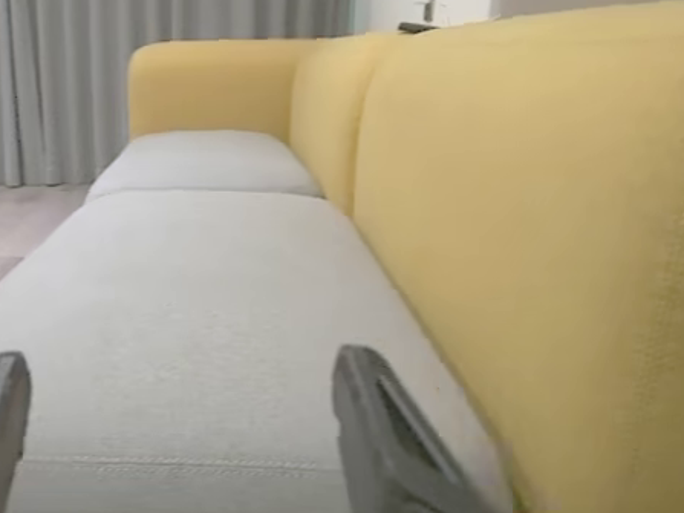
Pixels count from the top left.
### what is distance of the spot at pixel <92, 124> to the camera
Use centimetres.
Roughly 353.9 cm from the viewpoint.

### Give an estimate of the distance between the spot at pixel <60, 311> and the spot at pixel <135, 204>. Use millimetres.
They're about 603 mm apart.

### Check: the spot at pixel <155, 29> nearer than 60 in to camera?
no

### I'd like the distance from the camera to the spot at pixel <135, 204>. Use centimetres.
Its depth is about 136.2 cm.

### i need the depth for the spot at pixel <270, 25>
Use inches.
Around 141.5 in.

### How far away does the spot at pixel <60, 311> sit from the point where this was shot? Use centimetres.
I'd estimate 78.5 cm.

